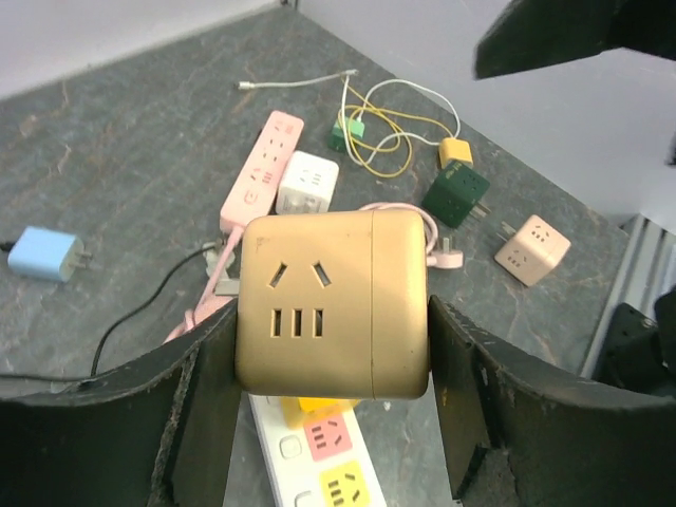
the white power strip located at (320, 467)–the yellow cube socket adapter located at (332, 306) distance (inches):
9.8
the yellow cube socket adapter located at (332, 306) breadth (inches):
2.2
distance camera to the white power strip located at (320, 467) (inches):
12.5
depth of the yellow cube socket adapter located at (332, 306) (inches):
4.7
